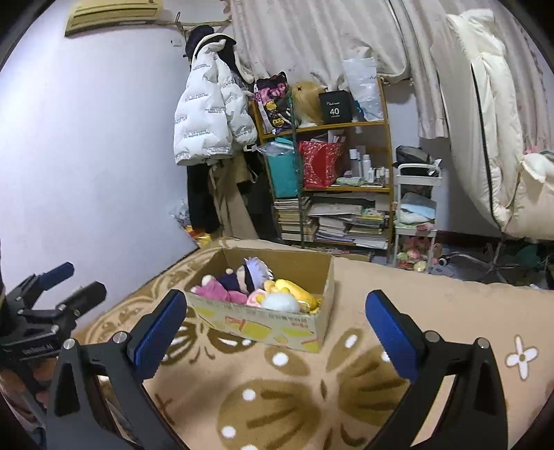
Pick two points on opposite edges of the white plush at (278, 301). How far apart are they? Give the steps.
Physical size ≈ 5.4 cm
Endpoints: (264, 298), (299, 306)
Apparent size = √((299 - 264)² + (306 - 298)²) = 36 px
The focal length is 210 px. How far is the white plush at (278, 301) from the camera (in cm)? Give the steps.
Depth = focal length × physical size / apparent size = 210 × 5.4 / 36 = 31.5 cm
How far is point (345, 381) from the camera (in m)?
0.252
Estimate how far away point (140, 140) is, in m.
1.065
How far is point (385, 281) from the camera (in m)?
0.424
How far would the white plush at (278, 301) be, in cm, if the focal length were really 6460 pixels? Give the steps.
Depth = focal length × physical size / apparent size = 6460 × 5.4 / 36 = 969.0 cm
